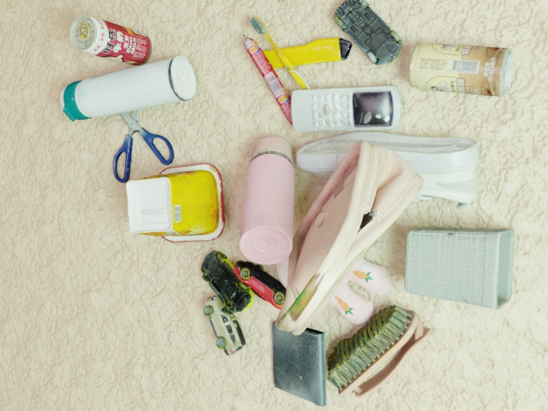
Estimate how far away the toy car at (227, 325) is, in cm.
103.5
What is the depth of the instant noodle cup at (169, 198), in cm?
102.1
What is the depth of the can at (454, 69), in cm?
86.7
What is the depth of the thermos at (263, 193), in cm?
92.8
